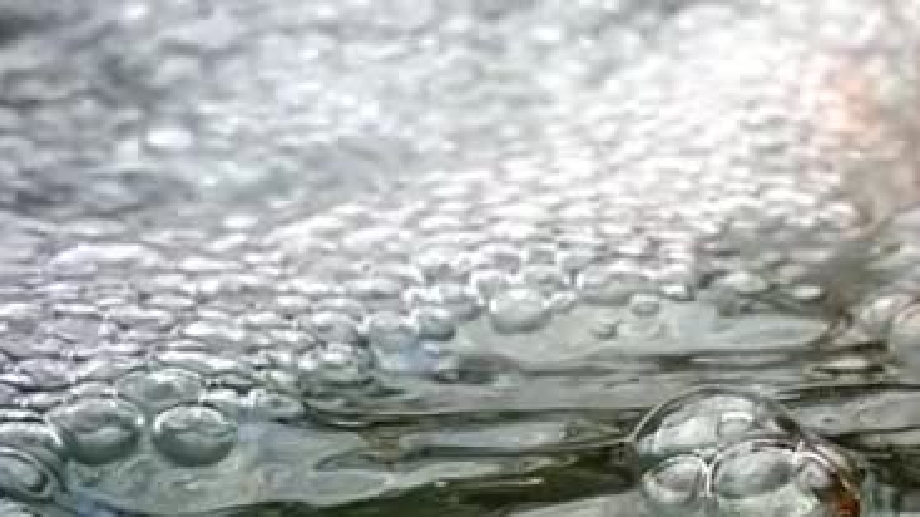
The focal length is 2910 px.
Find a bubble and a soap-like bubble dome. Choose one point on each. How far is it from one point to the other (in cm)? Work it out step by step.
Bubble: pixel (708, 425), depth ≈ 37.1 cm
Soap-like bubble dome: pixel (745, 473), depth ≈ 35.8 cm
Offset in the image plane ≈ 0.7 cm
Depth offset = 37.1 - 35.8 = 1.3 cm
Distance = √(offset in the image plane² + depth offset²) = √(0.7² + 1.3²) = 1.5 cm
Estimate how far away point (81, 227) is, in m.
0.479
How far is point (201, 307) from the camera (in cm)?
43.4
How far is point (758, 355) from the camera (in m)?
0.426
